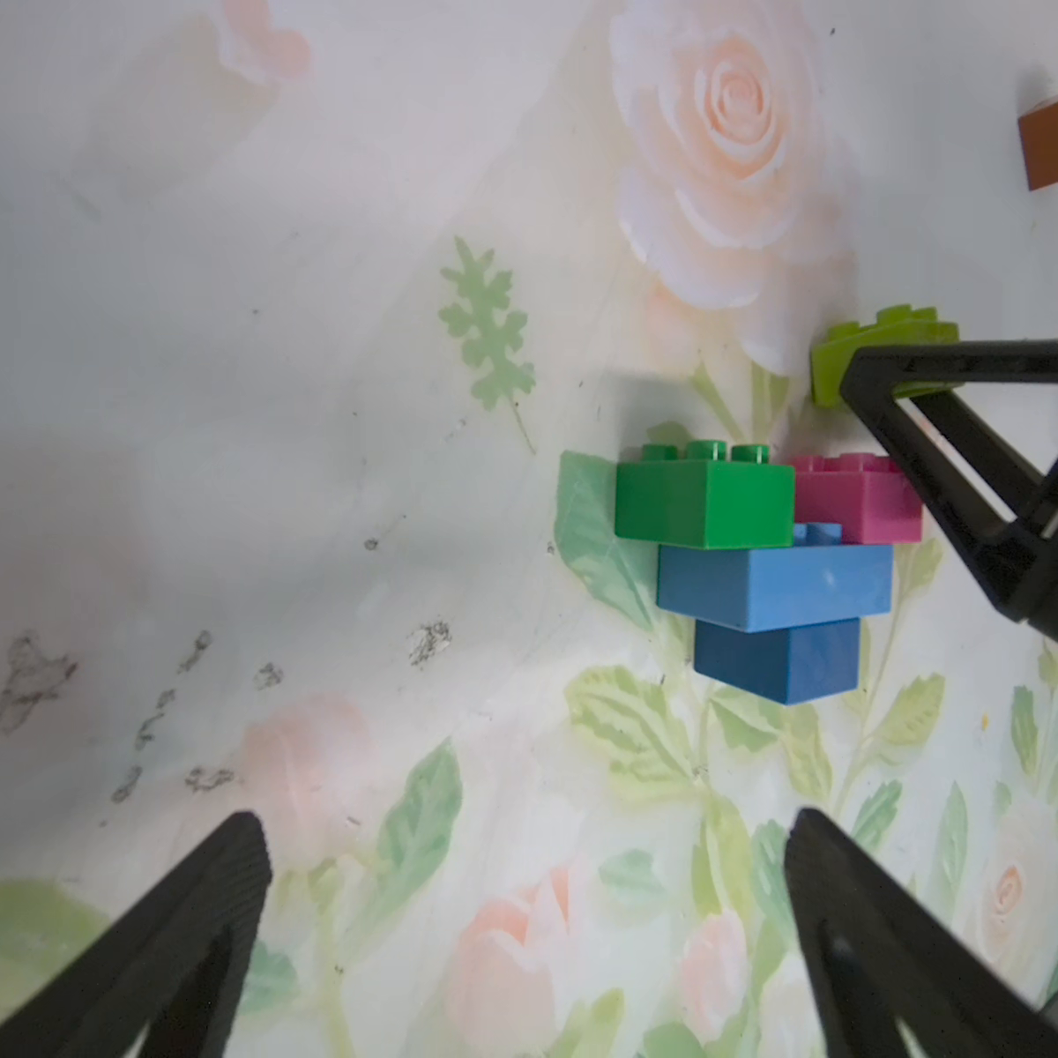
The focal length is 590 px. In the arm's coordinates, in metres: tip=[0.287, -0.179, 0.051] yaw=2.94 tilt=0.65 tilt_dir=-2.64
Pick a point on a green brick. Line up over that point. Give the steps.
Green brick: at (703, 501)
Spot straight below the gripper: (429, 733)
Error right in the picture: about 0.056 m
Error up in the picture: about 0.050 m
Picture right, in the arm's axes = (cos(yaw), sin(yaw)) = (cos(2.94), sin(2.94)) = (-0.980, 0.200)
Picture up, in the arm's axes = (-sin(yaw), cos(yaw)) = (-0.200, -0.980)
Move = error right * picture right + error up * picture up = 0.056 * (-0.980, 0.200) + 0.050 * (-0.200, -0.980) = (-0.065, -0.038) m
Goal = tip + move = (0.287, -0.179) + (-0.065, -0.038) = (0.222, -0.217) m
Distance to move = sqrt((-0.065)^2 + (-0.038)^2) = 0.075 m
Lined up before the move (within 0.02 m)? 0.075 >= 0.02, so no
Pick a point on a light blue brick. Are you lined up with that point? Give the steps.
Light blue brick: at (775, 581)
Spot straight below the gripper: (429, 733)
Error right in the picture: about 0.080 m
Error up in the picture: about 0.031 m
Picture right, in the arm's axes = (cos(yaw), sin(yaw)) = (cos(2.94), sin(2.94)) = (-0.980, 0.200)
Picture up, in the arm's axes = (-sin(yaw), cos(yaw)) = (-0.200, -0.980)
Move = error right * picture right + error up * picture up = 0.080 * (-0.980, 0.200) + 0.031 * (-0.200, -0.980) = (-0.085, -0.014) m
Goal = tip + move = (0.287, -0.179) + (-0.085, -0.014) = (0.202, -0.193) m
Distance to move = sqrt((-0.085)^2 + (-0.014)^2) = 0.086 m
Lined up (within 0.02 m)? 0.086 >= 0.02, so no
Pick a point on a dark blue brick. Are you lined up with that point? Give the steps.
Dark blue brick: at (775, 661)
Spot straight below the gripper: (429, 733)
Error right in the picture: about 0.089 m
Error up in the picture: about 0.008 m
Picture right, in the arm's axes = (cos(yaw), sin(yaw)) = (cos(2.94), sin(2.94)) = (-0.980, 0.200)
Picture up, in the arm's axes = (-sin(yaw), cos(yaw)) = (-0.200, -0.980)
Move = error right * picture right + error up * picture up = 0.089 * (-0.980, 0.200) + 0.008 * (-0.200, -0.980) = (-0.089, 0.010) m
Goal = tip + move = (0.287, -0.179) + (-0.089, 0.010) = (0.198, -0.169) m
Distance to move = sqrt((-0.089)^2 + 0.010^2) = 0.090 m
Lined up (within 0.02 m)? 0.090 >= 0.02, so no
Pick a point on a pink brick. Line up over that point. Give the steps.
Pink brick: at (859, 501)
Spot straight below the gripper: (429, 733)
Error right in the picture: about 0.119 m
Error up in the picture: about 0.048 m
Picture right, in the arm's axes = (cos(yaw), sin(yaw)) = (cos(2.94), sin(2.94)) = (-0.980, 0.200)
Picture up, in the arm's axes = (-sin(yaw), cos(yaw)) = (-0.200, -0.980)
Move = error right * picture right + error up * picture up = 0.119 * (-0.980, 0.200) + 0.048 * (-0.200, -0.980) = (-0.126, -0.023) m
Goal = tip + move = (0.287, -0.179) + (-0.126, -0.023) = (0.161, -0.202) m
Distance to move = sqrt((-0.126)^2 + (-0.023)^2) = 0.128 m
Lined up before the move (within 0.02 m)? 0.128 >= 0.02, so no
